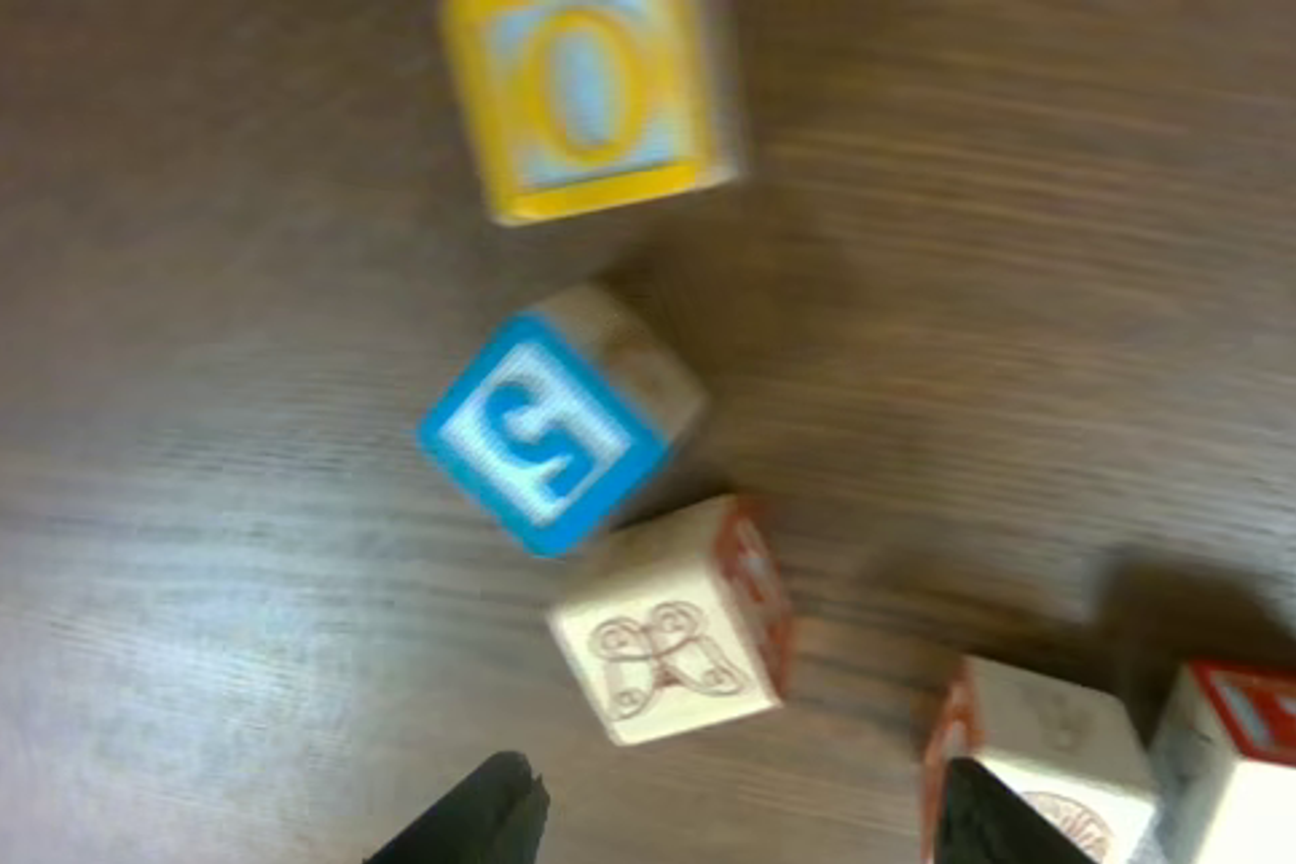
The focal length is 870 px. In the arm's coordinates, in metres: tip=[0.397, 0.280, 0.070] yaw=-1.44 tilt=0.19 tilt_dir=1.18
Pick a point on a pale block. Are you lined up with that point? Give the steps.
Pale block: pixel (669, 618)
Spot straight below the gripper: (797, 531)
Gap right in the picture: about -0.018 m
Gap up in the picture: about -0.004 m
Picture right, in the arm's axes = (cos(yaw), sin(yaw)) = (cos(-1.44), sin(-1.44)) = (0.130, -0.991)
Picture up, in the arm's axes = (-sin(yaw), cos(yaw)) = (0.991, 0.130)
Move = gap right * picture right + gap up * picture up = -0.018 * (0.130, -0.991) + (-0.004) * (0.991, 0.130) = (-0.006, 0.017) m
Target = tip + move = (0.397, 0.280) + (-0.006, 0.017) = (0.391, 0.297) m
Distance to move = sqrt((-0.006)^2 + 0.017^2) = 0.018 m
Lined up (within 0.02 m)? 0.018 < 0.02, so yes
